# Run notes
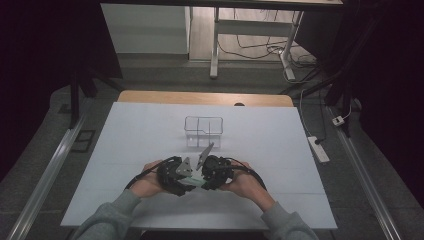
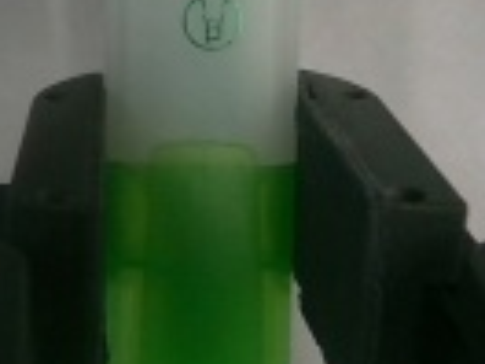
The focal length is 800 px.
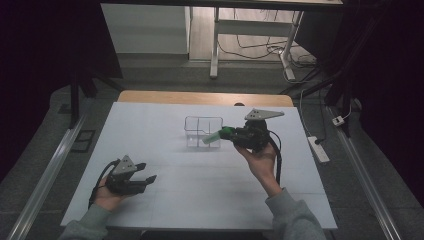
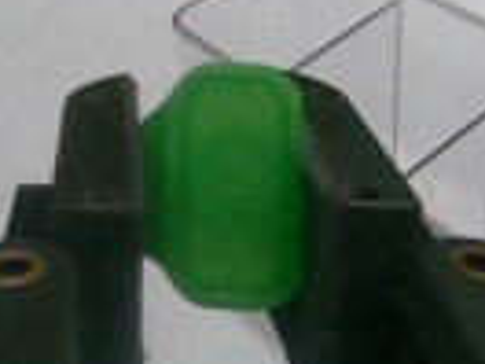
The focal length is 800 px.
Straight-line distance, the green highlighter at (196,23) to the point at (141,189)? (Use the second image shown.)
approx. 17 millimetres

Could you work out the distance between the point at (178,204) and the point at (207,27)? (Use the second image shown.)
approx. 18 millimetres

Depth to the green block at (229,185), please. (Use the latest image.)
approx. 90 millimetres

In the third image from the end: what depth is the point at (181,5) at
approx. 78 millimetres

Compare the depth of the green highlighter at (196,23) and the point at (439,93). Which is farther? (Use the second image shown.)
the point at (439,93)

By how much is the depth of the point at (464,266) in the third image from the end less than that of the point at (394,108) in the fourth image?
213 millimetres

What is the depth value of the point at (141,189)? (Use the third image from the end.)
approx. 80 millimetres

